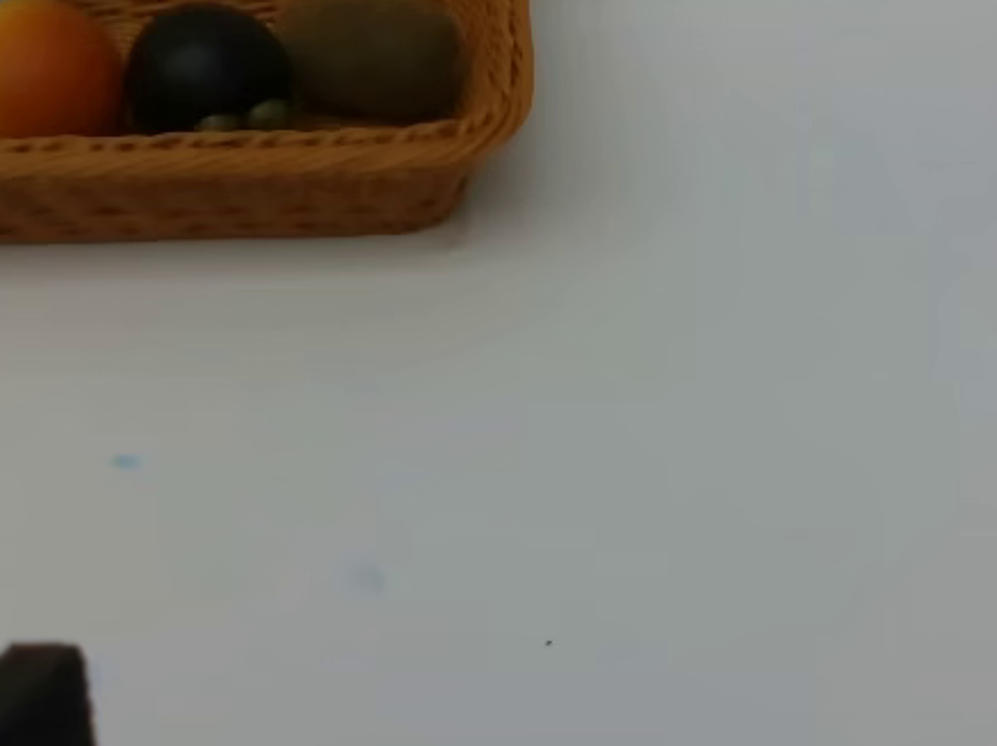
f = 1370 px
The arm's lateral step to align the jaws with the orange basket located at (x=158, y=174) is 13.1 cm left.
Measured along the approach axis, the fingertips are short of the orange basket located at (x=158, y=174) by 37.6 cm.
